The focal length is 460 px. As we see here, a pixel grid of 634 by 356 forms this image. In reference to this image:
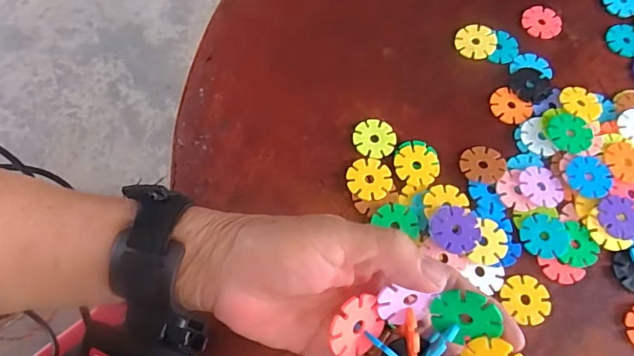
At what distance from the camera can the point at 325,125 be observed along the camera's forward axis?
0.346m

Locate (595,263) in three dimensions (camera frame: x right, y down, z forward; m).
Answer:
(0.189, 0.058, 0.315)

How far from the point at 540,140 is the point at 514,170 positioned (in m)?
0.035

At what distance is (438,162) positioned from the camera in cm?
33.6

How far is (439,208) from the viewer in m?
0.318

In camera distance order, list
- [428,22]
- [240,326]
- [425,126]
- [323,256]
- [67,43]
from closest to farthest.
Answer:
[323,256] < [240,326] < [425,126] < [428,22] < [67,43]

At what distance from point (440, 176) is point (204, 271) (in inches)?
7.43

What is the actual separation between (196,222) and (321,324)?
0.085m

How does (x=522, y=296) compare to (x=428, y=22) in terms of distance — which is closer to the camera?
(x=522, y=296)

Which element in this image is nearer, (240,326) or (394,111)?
(240,326)

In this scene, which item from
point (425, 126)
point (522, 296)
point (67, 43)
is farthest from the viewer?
point (67, 43)

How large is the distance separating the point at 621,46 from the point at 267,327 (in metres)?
0.368

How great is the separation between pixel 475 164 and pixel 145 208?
0.762 ft

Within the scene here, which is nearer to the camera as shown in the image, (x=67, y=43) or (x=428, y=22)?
(x=428, y=22)

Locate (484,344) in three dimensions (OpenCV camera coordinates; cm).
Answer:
(7.8, 7.7, 21.4)

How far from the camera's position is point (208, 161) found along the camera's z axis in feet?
1.080

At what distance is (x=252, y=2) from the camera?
0.385 meters

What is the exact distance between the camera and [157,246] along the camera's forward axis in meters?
0.213

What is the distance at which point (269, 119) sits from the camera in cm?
34.6

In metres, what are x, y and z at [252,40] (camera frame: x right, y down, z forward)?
(-0.053, -0.111, 0.372)

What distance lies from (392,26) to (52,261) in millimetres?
302

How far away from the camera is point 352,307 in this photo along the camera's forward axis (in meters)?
0.210

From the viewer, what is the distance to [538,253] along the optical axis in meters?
0.314
